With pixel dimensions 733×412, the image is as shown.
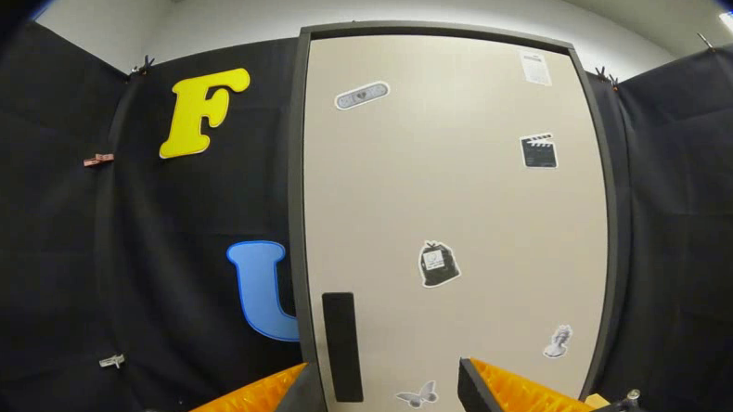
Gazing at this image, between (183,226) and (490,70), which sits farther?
(183,226)

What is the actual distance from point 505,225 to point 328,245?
176mm

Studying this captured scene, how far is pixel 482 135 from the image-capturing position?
293 mm

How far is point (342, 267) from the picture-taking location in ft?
0.942

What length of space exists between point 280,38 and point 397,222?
2.971 ft

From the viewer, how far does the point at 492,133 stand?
0.292m

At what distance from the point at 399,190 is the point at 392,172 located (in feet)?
0.072

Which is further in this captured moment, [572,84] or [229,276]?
[229,276]

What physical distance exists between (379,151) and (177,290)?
0.691m

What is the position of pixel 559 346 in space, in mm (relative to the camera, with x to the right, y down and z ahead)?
(222, 180, 261)

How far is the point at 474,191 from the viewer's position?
11.29 inches

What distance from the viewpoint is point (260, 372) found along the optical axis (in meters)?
0.647

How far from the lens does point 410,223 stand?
28.8 centimetres

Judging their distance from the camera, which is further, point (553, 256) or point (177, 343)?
point (177, 343)

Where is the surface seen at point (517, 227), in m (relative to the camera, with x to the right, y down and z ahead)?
(0.151, 0.022, 0.279)

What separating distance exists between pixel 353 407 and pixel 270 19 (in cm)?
121.6

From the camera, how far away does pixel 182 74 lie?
0.748 m

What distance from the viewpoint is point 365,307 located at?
28.2cm

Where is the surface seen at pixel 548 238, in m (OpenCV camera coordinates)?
(0.189, 0.034, 0.275)

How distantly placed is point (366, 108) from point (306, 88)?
0.074 m

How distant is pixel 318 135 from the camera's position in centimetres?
30.3
